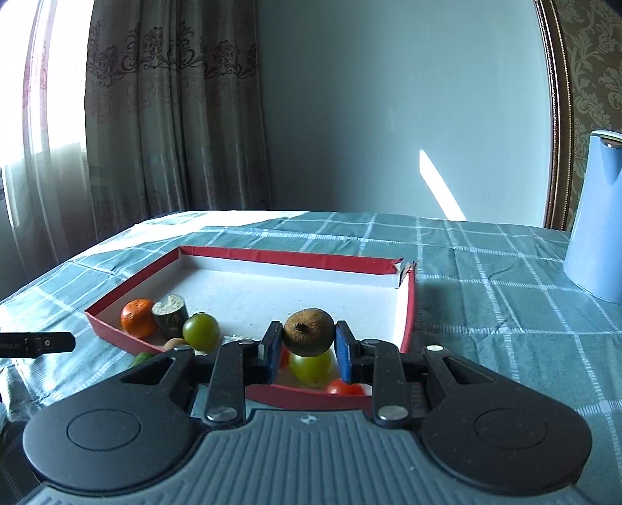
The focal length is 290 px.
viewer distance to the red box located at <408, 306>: 0.250m
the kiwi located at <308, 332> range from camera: 0.119m
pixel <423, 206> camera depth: 1.024m
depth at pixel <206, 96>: 1.062m
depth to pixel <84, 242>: 0.773m
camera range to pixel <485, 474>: 0.033m
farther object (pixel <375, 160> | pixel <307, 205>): pixel <307, 205>
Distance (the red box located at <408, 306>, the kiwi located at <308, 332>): 0.159m
